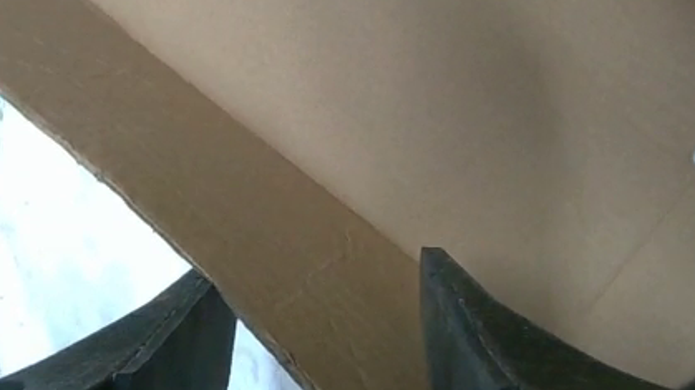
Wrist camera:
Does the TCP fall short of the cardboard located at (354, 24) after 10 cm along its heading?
Nope
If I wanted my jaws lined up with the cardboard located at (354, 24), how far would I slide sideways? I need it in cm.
0.6 right
